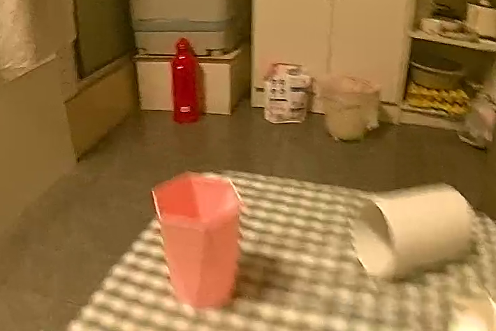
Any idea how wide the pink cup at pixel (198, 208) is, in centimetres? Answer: 5.6 cm
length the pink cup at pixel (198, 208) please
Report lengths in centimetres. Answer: 10.9 cm
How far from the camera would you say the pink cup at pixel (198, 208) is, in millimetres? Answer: 342 mm
